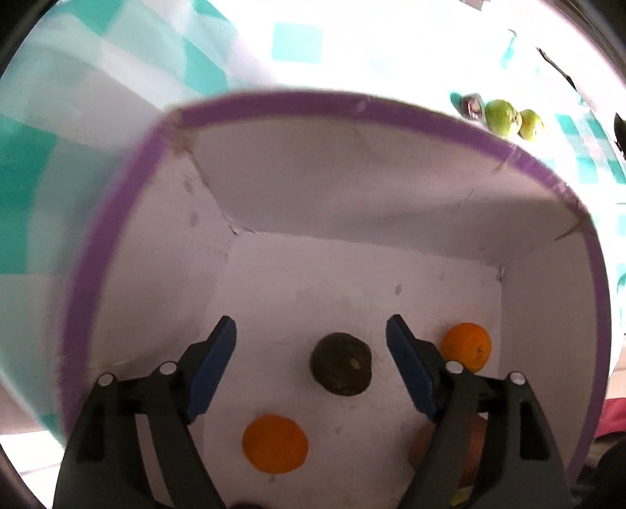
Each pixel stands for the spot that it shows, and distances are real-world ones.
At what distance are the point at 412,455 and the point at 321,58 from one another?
376mm

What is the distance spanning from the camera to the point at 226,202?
147mm

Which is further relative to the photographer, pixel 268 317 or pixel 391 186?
pixel 268 317

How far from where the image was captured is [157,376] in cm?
6.3

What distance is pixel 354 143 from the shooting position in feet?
0.341

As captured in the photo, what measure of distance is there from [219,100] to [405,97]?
0.833 feet

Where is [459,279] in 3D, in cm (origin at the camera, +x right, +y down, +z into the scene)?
(12.1, 1.6, 17.1)

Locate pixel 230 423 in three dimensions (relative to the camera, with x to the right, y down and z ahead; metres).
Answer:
(-0.056, 0.114, 0.134)

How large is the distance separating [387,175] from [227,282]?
12.6cm

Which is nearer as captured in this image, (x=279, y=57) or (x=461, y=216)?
(x=461, y=216)

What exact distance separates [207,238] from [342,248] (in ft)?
0.308

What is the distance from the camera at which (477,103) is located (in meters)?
0.233

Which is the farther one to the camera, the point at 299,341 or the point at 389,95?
the point at 389,95

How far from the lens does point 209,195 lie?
132 millimetres

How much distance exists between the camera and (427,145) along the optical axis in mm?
98

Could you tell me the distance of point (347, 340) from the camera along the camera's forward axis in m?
0.129

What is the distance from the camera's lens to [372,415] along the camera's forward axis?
139 mm
